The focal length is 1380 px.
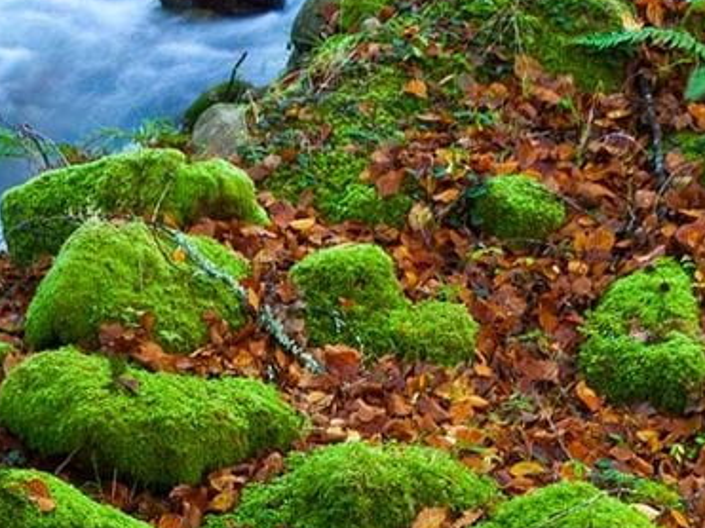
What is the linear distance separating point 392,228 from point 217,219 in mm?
955

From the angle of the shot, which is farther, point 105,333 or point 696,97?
point 696,97

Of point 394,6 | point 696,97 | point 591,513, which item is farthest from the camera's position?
point 394,6

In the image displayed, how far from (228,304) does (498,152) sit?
2.25 m

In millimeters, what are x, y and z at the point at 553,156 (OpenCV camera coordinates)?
(1118, -596, 8047)

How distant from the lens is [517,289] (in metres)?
7.17

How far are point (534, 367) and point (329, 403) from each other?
42.4 inches

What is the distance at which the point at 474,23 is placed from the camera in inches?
355

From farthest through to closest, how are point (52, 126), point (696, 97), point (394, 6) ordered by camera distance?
point (52, 126), point (394, 6), point (696, 97)

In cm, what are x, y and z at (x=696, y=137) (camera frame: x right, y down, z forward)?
(189, -69, 805)

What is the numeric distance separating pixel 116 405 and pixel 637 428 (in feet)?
7.66

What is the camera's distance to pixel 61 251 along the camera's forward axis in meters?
6.66

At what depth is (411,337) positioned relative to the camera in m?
6.58

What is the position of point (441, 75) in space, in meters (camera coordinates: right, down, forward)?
(0.53, -1.15, 8.72)

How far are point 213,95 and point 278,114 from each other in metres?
2.54

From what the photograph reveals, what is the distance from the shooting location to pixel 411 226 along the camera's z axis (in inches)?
300

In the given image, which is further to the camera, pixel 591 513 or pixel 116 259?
pixel 116 259

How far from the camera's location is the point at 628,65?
8.57 meters

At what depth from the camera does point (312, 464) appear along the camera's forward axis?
540 centimetres

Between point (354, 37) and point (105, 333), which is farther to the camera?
point (354, 37)

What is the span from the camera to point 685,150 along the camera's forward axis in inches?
315

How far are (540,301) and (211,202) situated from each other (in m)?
1.83

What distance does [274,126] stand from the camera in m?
8.75
